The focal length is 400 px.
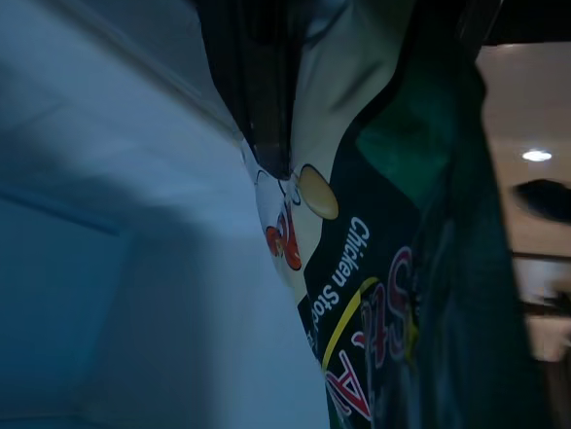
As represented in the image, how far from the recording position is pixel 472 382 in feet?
0.216

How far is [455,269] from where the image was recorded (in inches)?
2.87

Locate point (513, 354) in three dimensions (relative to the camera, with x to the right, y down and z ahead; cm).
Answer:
(3.6, 2.2, 6.1)

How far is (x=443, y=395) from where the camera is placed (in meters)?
0.072

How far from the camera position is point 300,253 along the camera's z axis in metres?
0.105

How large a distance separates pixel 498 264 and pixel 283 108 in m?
0.049

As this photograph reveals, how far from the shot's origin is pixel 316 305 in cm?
10.9

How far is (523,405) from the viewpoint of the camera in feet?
0.192

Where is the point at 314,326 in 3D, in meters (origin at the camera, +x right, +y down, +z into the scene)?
(0.008, 0.032, 0.113)

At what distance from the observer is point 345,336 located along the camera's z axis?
103mm

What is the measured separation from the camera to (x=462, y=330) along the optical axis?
0.069 metres

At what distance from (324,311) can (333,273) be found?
1.7 centimetres
